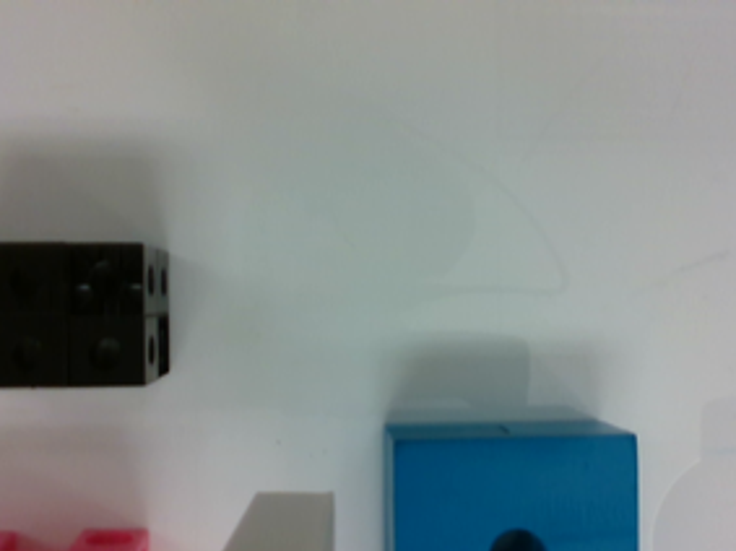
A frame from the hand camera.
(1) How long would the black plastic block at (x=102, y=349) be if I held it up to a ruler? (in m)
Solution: 0.024
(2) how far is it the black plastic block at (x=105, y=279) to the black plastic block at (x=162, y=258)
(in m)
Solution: 0.027
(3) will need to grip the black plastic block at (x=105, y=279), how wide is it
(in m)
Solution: 0.022
